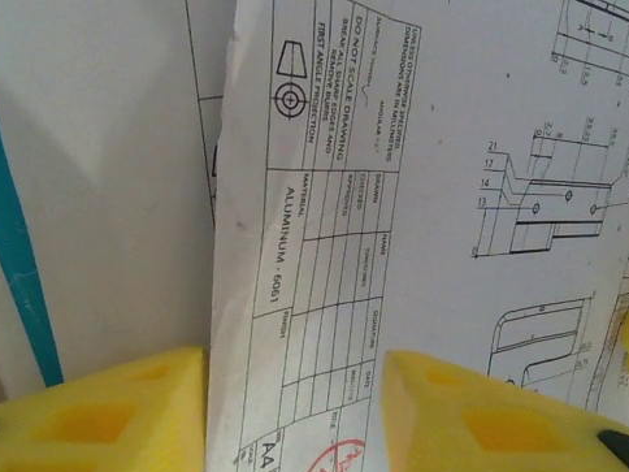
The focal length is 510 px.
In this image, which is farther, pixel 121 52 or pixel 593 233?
pixel 593 233

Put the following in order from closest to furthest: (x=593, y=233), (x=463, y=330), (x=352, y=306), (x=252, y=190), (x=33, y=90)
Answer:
1. (x=33, y=90)
2. (x=252, y=190)
3. (x=352, y=306)
4. (x=463, y=330)
5. (x=593, y=233)

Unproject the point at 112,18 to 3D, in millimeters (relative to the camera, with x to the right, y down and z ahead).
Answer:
(-32, -34, 77)

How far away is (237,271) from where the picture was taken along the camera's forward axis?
0.097m

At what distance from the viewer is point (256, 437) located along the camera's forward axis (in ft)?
0.357

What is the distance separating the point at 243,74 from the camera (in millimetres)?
90

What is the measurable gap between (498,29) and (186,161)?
84 millimetres

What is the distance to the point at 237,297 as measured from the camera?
98 millimetres

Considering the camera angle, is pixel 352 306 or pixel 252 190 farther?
pixel 352 306

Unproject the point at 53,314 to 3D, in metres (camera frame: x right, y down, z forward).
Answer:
(-0.044, 0.013, 0.083)

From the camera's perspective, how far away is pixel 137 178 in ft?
0.280

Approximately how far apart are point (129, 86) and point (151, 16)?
12mm

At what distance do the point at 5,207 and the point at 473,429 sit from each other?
0.250ft

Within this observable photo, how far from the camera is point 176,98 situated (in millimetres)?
85

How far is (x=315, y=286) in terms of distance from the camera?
0.361 feet

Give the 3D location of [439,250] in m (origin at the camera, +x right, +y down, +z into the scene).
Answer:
(0.032, 0.004, 0.131)

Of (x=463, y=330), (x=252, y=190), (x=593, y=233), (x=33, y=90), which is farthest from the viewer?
(x=593, y=233)

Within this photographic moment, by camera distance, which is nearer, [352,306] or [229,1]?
[229,1]

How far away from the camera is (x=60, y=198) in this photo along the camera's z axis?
0.079 m

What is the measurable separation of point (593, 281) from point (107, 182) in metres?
0.161

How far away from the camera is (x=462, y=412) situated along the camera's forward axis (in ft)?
0.232

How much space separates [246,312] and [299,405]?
2.9 centimetres

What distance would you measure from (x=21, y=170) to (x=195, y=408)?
0.153 feet
